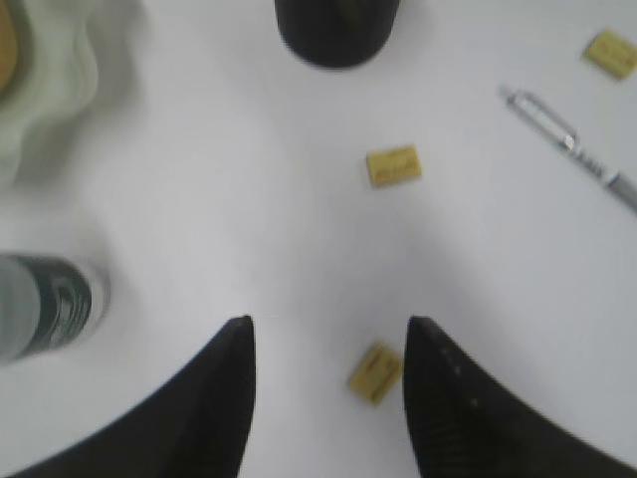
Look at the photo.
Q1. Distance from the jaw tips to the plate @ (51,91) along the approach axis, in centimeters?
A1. around 21.4cm

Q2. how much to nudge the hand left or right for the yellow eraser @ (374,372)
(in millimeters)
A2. right 30mm

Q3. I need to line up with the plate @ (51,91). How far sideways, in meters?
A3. left 0.170m

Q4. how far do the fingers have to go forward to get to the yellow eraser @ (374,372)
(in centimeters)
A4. around 14.0cm

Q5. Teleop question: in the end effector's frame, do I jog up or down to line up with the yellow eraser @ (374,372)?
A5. down

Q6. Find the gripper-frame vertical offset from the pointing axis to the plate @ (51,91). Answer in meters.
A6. up 0.041m

